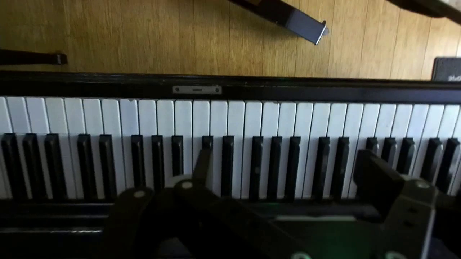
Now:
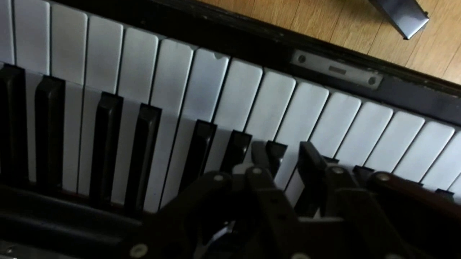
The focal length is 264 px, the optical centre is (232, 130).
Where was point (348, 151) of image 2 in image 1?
[215, 129]
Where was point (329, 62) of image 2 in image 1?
[191, 87]
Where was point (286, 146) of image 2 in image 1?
[182, 136]
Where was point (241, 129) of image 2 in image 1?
[155, 133]
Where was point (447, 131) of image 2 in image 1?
[258, 104]
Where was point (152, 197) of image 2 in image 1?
[121, 187]
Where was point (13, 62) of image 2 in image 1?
[29, 131]
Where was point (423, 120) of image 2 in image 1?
[243, 102]
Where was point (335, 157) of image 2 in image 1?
[210, 134]
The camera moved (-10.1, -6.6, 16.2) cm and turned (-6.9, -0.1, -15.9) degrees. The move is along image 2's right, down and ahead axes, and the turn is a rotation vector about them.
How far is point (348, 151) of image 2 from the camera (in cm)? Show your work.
Same point in image 1: (215, 129)
Lens distortion: small
Corrected for the turn = (215, 129) rotated by (6.9, 0.1, 15.9) degrees = (221, 93)
Shift in x = 221 - 348 = -127 px
Pixels from centre = 221 - 232 = -11 px
Depth = (focal length * move right - pixels from centre * move ahead) / shift = (264 * (-10.1) - (-11) * 16.2) / (-127) = (-2666.4 - (-178.2)) / (-127) = -2488.2 / (-127) = 19.6 cm
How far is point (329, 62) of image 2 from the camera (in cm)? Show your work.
Same point in image 1: (191, 87)
Lens distortion: small
Corrected for the turn = (191, 87) rotated by (6.9, 0.1, 15.9) degrees = (208, 44)
Shift in x = 208 - 329 = -121 px
Pixels from centre = 208 - 232 = -24 px
Depth = (focal length * move right - pixels from centre * move ahead) / shift = (264 * (-10.1) - (-24) * 16.2) / (-121) = (-2666.4 - (-388.8)) / (-121) = -2277.6 / (-121) = 18.8 cm
